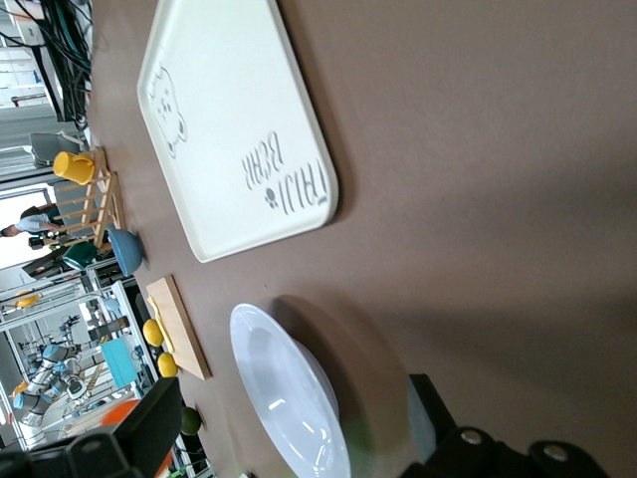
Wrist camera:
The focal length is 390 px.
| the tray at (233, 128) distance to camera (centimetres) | 36.8 |
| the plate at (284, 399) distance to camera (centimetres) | 46.6 |
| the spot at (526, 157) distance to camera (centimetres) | 16.4 |
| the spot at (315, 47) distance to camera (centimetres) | 24.9 |
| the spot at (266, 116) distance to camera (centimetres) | 31.5 |
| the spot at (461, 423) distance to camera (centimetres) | 24.9 |
